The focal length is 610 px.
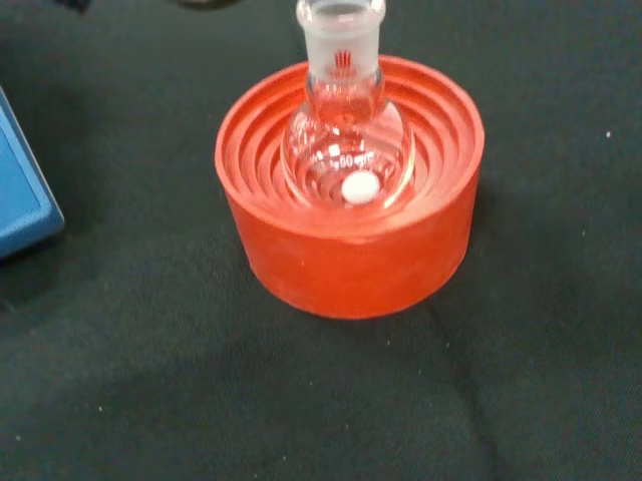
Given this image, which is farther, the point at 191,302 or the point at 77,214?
the point at 77,214

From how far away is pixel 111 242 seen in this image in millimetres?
262

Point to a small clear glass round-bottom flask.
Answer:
(347,150)

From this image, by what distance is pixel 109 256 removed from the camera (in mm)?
257

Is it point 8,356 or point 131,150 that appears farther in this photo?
point 131,150

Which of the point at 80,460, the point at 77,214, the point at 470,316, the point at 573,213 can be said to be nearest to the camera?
the point at 80,460

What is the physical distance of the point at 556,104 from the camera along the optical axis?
0.948 ft

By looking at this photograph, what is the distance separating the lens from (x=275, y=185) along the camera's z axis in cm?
22.6

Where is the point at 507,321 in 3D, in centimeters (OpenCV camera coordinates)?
(6.6, 2.9, 22.0)

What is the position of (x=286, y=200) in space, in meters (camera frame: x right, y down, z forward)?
(-0.013, -0.015, 0.219)

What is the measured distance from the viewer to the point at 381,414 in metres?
0.203

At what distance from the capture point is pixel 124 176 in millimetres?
286

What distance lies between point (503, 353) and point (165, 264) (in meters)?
0.136

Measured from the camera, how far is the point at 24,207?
0.796 ft

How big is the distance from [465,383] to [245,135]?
118 millimetres

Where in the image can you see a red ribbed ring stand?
[351,252]

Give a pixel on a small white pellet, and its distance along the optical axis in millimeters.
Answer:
[361, 188], 205 millimeters

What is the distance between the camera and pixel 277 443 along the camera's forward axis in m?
0.200

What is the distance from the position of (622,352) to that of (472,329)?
4.9 centimetres

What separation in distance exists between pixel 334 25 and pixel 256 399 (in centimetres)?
12.4
